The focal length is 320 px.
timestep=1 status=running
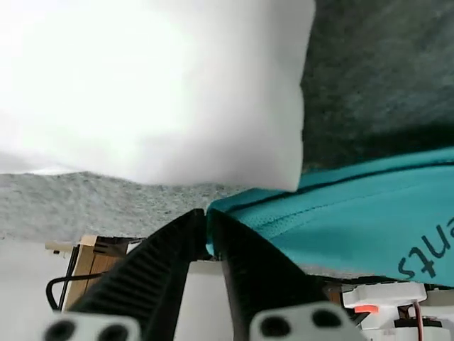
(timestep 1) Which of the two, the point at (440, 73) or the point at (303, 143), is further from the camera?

The point at (303, 143)

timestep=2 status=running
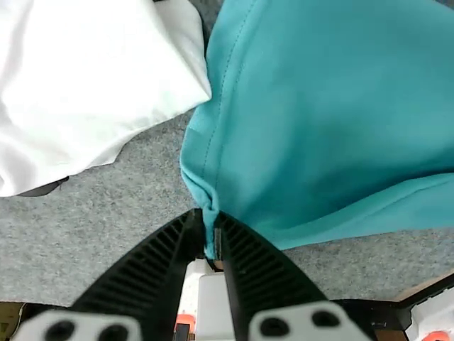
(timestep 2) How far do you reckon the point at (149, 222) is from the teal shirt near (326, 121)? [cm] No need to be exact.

13 centimeters

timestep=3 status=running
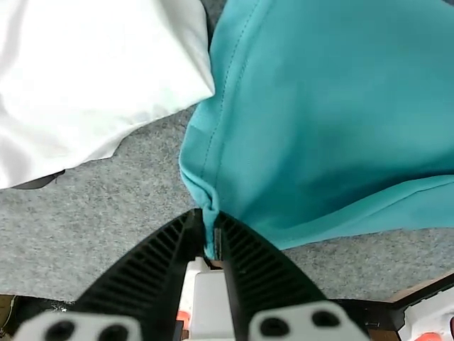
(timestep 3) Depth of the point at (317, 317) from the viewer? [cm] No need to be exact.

8 centimeters

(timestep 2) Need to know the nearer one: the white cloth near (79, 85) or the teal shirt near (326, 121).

The white cloth

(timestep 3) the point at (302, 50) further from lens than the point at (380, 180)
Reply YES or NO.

NO

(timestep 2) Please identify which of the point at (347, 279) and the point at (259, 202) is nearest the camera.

The point at (259, 202)

